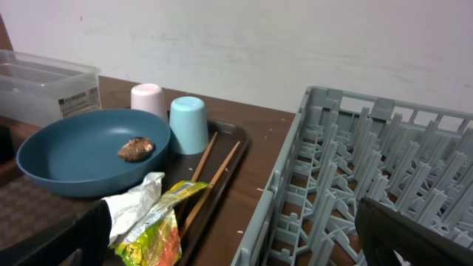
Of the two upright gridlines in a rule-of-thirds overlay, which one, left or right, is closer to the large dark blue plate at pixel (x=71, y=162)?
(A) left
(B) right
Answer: (A) left
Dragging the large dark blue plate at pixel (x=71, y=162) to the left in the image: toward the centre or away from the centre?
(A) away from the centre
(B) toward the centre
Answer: (A) away from the centre
